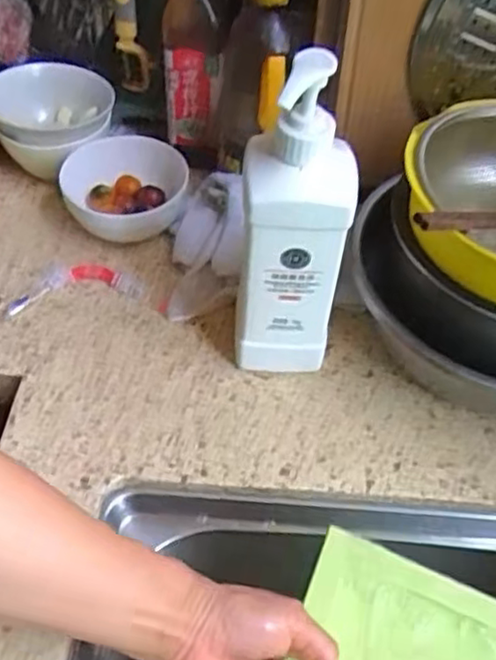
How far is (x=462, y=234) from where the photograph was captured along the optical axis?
492 millimetres

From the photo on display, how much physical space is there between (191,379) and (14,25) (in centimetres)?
43.4

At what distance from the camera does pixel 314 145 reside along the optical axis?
17.70 inches

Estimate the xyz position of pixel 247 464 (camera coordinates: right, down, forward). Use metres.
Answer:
(0.000, 0.109, 0.570)

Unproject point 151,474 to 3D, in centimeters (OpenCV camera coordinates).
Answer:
(-7.7, 11.5, 56.2)

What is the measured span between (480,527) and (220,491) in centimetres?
21.7

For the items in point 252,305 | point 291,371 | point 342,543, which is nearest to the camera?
point 342,543

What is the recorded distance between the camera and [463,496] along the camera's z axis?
562 millimetres

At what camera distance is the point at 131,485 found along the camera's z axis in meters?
0.564

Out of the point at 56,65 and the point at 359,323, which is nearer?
the point at 359,323

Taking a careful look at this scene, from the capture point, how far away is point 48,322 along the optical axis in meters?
0.652

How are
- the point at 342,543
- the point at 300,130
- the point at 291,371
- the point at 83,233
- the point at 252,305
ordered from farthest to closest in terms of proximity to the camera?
the point at 83,233 > the point at 291,371 > the point at 252,305 > the point at 342,543 > the point at 300,130

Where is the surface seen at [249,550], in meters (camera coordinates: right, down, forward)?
(0.001, 0.180, 0.575)

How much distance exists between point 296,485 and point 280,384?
97 mm

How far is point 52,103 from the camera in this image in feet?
2.510

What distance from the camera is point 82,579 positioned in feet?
1.265

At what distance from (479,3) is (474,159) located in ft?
0.450

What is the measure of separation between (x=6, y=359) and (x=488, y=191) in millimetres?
469

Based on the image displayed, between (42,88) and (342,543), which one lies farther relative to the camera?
(42,88)

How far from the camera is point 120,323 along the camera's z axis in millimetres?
655

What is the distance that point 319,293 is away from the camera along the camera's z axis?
1.780 feet

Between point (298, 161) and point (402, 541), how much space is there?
0.322 m

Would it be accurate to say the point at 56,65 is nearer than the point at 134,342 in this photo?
No
